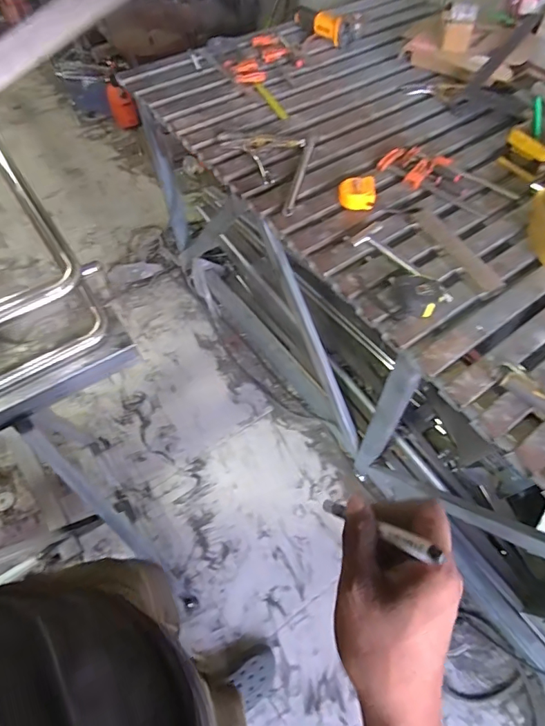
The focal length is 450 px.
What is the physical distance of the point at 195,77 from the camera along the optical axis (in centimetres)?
131.0

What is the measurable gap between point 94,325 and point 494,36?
4.524 feet

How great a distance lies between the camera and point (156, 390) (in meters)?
1.771

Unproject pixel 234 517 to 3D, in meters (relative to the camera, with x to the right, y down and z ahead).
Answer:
(-0.120, 0.509, 1.493)

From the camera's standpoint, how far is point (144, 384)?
5.883 ft

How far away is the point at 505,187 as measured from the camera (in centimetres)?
102.9

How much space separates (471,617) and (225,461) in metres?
0.928

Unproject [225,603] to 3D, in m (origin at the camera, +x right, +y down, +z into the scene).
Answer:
(-0.137, 0.727, 1.370)

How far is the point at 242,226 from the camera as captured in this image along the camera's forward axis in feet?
6.467

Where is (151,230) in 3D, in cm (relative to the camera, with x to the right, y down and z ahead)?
(-57.9, -64.3, 223.0)

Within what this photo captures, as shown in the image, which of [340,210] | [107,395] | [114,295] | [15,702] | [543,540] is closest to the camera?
[15,702]

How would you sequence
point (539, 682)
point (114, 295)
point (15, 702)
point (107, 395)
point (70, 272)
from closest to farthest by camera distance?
point (15, 702) < point (70, 272) < point (539, 682) < point (107, 395) < point (114, 295)

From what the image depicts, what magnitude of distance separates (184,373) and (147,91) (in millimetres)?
956

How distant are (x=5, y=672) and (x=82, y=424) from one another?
1485 millimetres

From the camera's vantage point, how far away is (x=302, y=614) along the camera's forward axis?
4.420 ft

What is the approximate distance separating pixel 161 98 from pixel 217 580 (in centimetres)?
142.3

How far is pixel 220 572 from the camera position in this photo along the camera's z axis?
141.6 cm

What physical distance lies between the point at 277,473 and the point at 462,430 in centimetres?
64.7

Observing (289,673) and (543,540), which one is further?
(289,673)

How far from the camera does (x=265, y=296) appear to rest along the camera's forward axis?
6.028ft

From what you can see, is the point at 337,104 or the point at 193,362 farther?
the point at 193,362

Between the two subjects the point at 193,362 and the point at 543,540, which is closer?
the point at 543,540

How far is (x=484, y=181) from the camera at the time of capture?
1.065 meters
